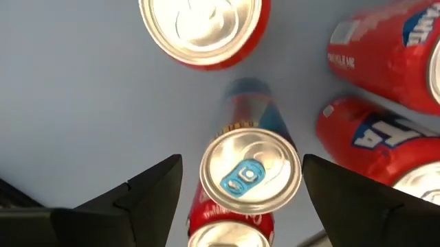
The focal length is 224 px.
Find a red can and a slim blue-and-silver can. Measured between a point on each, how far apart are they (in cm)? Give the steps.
Red can: pixel (199, 28), depth ≈ 10.1 cm
Slim blue-and-silver can: pixel (251, 178), depth ≈ 11.8 cm
Gap in the image plane ≈ 7.7 cm
Depth gap = 11.8 - 10.1 = 1.7 cm
Distance = √(gap in the image plane² + depth gap²) = √(7.7² + 1.7²) = 7.9 cm
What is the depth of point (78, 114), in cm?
25.7
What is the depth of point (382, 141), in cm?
14.5
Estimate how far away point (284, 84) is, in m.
0.231
